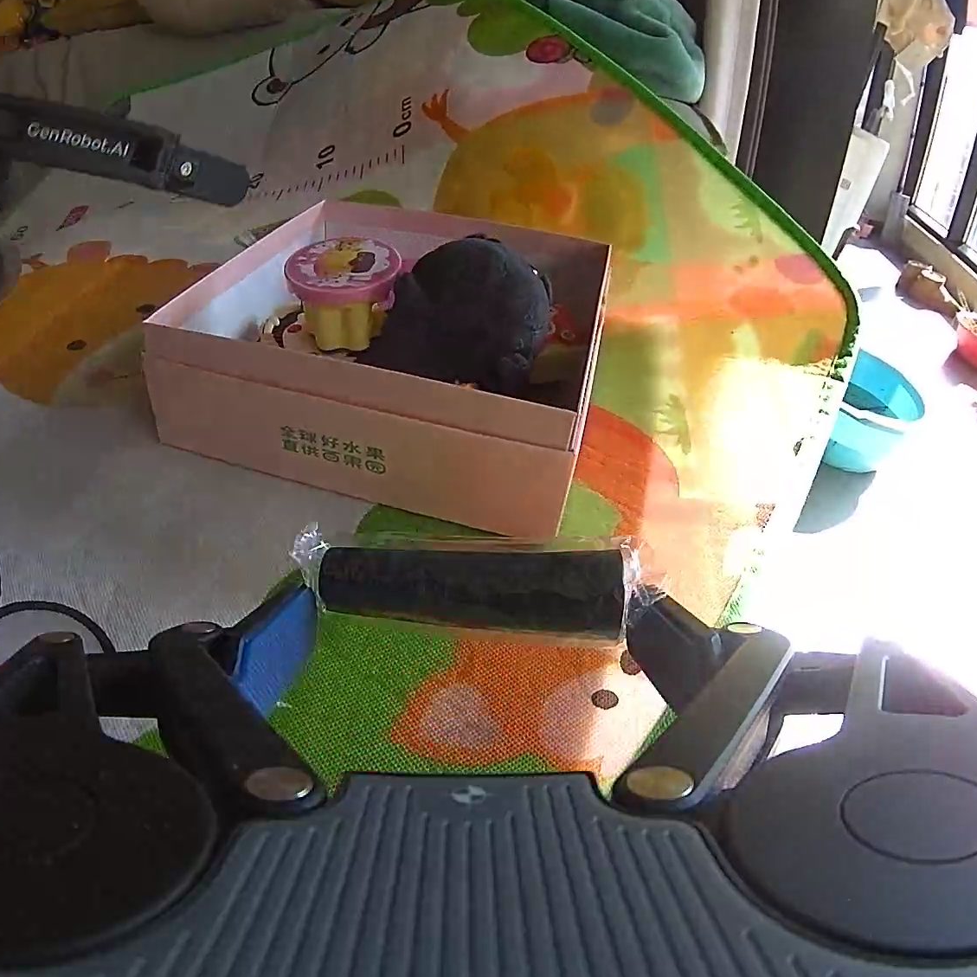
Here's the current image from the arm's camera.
Find the play mat. Give the pixel, then the depth in centimeters.
=> (28, 481), 26.9 cm
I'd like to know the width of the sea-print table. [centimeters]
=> I can't answer that: there isn't a sea-print table in the photo.
Point to the glittery pink lid.
=> (344, 282)
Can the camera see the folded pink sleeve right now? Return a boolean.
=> False
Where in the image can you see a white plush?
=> I don't see any white plush in this image.
